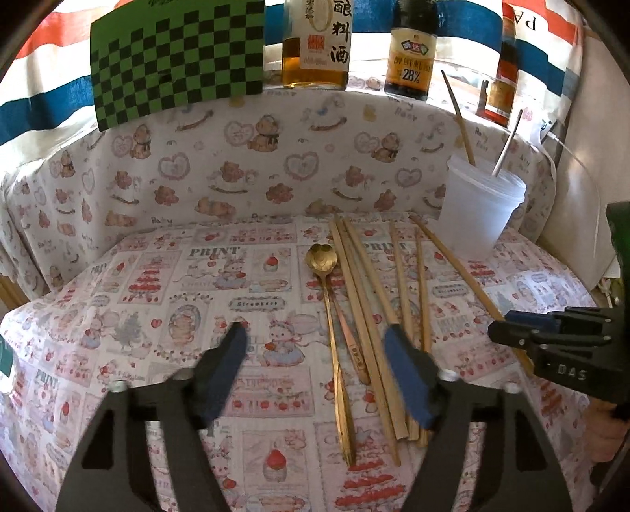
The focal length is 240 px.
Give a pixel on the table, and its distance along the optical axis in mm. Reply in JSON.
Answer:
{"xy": [158, 315], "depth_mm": 167}

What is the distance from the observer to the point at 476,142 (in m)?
0.236

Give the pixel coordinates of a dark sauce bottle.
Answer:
(412, 47)

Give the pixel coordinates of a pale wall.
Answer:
(583, 177)

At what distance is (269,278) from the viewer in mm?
207

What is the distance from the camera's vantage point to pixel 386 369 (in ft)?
0.472

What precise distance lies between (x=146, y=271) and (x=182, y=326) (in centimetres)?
8.9

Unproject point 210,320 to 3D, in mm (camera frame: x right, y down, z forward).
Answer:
(-78, 44, 170)

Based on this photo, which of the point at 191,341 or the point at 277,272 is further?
the point at 277,272

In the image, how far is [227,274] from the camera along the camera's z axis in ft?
0.679

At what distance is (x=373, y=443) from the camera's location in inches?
4.29

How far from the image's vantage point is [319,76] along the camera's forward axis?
0.190 metres

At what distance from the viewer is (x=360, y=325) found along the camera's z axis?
0.554ft

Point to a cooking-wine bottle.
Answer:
(315,39)

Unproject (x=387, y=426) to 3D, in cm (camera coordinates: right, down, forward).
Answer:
(4.4, 9.8, 11.6)

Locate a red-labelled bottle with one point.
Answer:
[506, 91]

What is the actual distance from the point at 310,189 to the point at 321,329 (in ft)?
0.512

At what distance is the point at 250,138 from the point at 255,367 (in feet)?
0.652

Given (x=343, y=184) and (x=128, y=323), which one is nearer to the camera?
(x=128, y=323)

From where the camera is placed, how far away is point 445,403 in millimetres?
60

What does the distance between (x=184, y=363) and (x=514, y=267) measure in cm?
36.5

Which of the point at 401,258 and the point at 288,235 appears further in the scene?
the point at 288,235

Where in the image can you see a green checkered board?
(177, 59)
